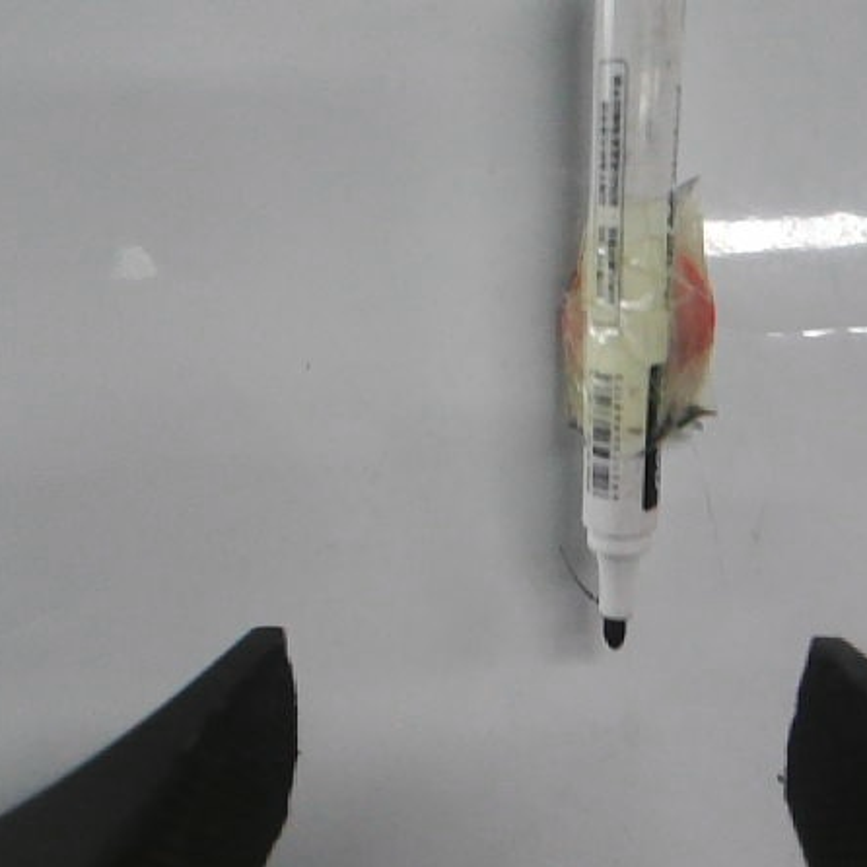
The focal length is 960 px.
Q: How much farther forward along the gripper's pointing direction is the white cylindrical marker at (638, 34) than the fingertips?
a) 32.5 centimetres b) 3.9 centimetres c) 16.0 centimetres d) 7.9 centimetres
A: d) 7.9 centimetres
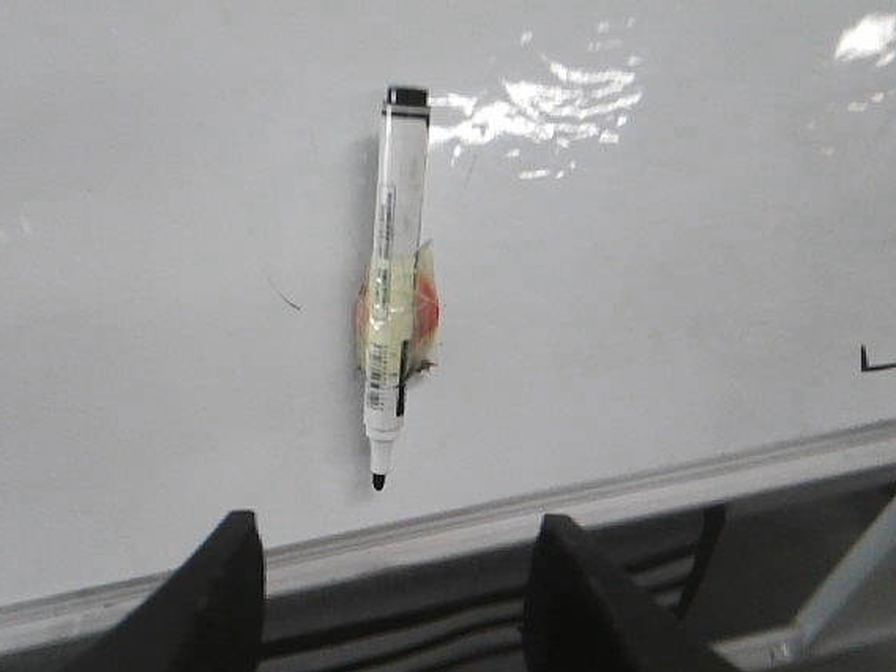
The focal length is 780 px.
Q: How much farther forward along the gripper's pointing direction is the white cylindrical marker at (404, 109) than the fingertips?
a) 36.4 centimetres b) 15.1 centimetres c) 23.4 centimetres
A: b) 15.1 centimetres
